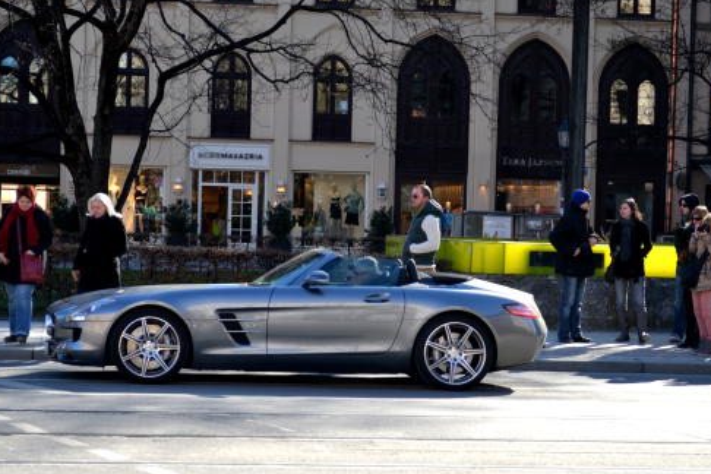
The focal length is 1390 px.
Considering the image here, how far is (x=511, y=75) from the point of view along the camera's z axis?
49164 millimetres

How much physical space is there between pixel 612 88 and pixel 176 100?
15.7 m

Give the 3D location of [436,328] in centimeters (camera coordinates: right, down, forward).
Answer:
(75, 85, 1287)

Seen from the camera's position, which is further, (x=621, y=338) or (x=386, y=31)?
(x=386, y=31)

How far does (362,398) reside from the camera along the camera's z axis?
1199cm

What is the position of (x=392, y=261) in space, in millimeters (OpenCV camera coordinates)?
(354, 229, 13180)

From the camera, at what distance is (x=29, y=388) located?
12.0 metres

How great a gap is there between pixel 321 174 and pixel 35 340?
3255 cm

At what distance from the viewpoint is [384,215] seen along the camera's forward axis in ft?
142

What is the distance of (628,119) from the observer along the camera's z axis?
49909 millimetres

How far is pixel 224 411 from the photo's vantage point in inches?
419

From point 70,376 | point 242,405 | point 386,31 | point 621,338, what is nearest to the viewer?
point 242,405

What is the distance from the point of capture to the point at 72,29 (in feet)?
68.3

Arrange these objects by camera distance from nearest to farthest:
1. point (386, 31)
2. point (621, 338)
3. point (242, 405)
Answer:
point (242, 405)
point (621, 338)
point (386, 31)

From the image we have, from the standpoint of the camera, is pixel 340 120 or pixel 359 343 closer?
pixel 359 343

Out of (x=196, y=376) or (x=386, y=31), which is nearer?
(x=196, y=376)

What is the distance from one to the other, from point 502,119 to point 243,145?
919cm

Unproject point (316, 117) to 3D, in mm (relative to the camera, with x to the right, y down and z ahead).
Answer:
(-1350, -4150, 48307)

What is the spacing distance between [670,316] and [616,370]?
17.4ft

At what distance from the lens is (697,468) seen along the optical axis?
863cm

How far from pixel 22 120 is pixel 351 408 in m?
38.1

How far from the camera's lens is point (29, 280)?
15.3 meters

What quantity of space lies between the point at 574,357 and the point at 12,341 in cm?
649
